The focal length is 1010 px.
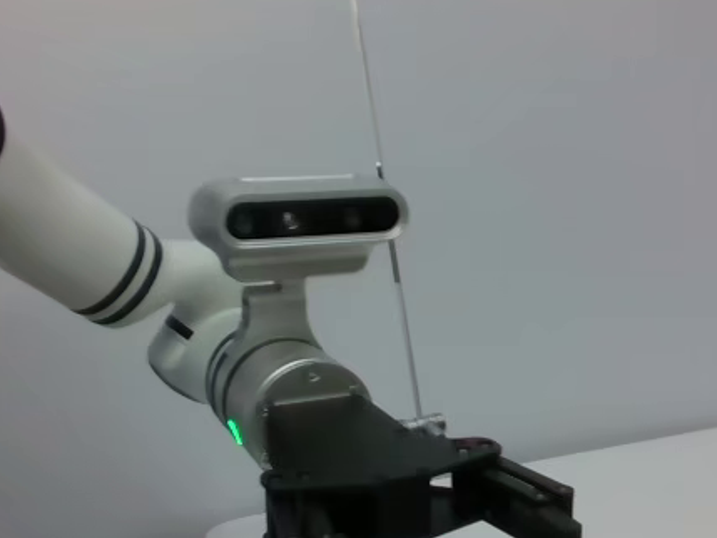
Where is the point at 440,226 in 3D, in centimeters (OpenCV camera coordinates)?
(7.0, -3.6, 86.2)

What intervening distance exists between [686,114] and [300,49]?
334 mm

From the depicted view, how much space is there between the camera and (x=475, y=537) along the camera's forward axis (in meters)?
0.749

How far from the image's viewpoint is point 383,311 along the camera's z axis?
867mm

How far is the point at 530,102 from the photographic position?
0.860 m

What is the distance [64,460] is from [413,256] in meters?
0.337

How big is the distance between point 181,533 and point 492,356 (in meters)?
0.307

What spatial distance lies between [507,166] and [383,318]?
0.167m

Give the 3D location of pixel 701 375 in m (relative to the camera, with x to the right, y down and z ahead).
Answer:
(0.307, 0.095, 0.903)

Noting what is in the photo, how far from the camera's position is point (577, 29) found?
2.816 feet

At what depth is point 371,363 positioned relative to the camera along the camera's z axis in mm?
871

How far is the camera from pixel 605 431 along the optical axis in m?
0.900

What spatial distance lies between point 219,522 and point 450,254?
302 millimetres

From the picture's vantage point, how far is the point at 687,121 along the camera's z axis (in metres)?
0.876

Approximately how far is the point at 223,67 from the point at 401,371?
11.60 inches

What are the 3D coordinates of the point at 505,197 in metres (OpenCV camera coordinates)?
(0.126, -0.061, 0.866)

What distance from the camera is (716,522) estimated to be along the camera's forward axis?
0.716 meters

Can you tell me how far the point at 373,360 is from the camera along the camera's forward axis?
87.1 centimetres
